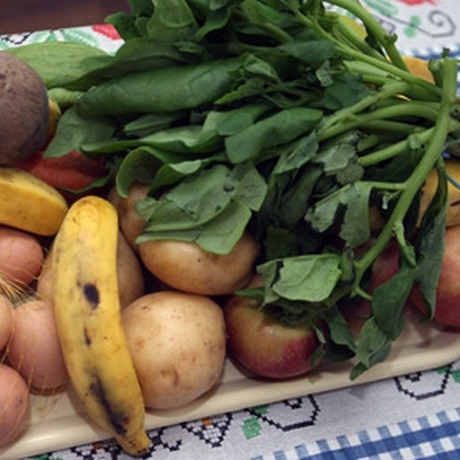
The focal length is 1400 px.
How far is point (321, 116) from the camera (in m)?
0.843
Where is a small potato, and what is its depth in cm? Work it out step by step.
Location: (200, 266)
Opposite edges: (140, 259), (253, 269)
Size in pixels = sqrt((253 - 140)^2 + (269 - 259)^2) = 113 px
Actual size: about 6.9 cm
Distance from the camera = focal length * actual size / size in pixels = 1400 * 6.9 / 113 = 85.5 cm
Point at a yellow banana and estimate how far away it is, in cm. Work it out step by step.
Location: (98, 322)
Opposite edges: (76, 203), (126, 451)
Size in pixels = sqrt((126 - 76)^2 + (451 - 203)^2) = 253 px
Actual size: about 14.6 cm
Distance from the camera = focal length * actual size / size in pixels = 1400 * 14.6 / 253 = 80.8 cm
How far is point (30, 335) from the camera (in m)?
0.822
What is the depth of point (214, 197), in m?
0.833
